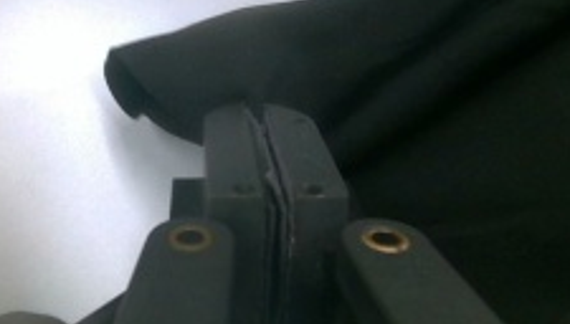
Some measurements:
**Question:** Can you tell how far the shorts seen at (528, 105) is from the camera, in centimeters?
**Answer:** Roughly 13.9 centimeters.

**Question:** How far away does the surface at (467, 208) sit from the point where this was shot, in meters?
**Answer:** 0.116 meters from the camera.

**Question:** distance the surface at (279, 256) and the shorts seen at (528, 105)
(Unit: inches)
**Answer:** Roughly 3.4 inches in a straight line.

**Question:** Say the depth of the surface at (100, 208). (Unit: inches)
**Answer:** About 5.2 inches.

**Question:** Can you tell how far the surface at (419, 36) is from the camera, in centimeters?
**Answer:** About 14.4 centimeters.

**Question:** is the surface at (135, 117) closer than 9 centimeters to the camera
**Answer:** No.

